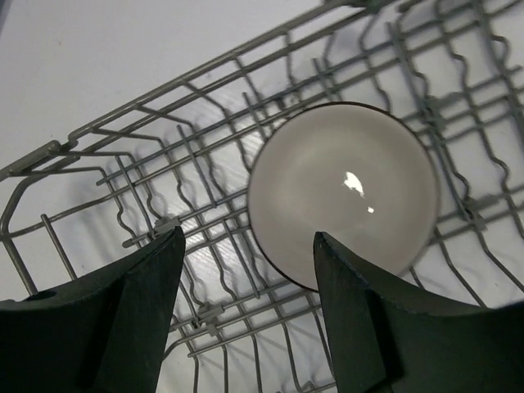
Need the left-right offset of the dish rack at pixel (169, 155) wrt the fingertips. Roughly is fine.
Left 7 cm
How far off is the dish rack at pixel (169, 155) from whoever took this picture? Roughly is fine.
27 cm
